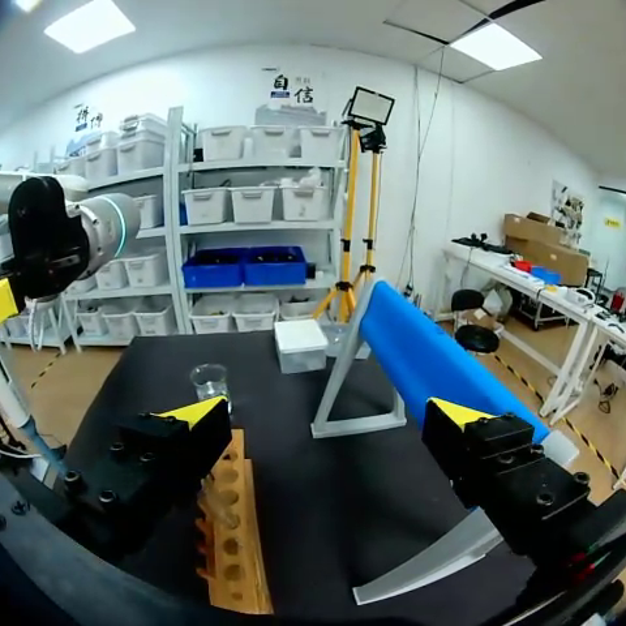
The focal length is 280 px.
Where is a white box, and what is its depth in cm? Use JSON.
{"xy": [301, 339], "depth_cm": 59.5}
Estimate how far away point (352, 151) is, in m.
1.54
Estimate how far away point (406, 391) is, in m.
0.22
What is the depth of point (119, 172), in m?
1.34
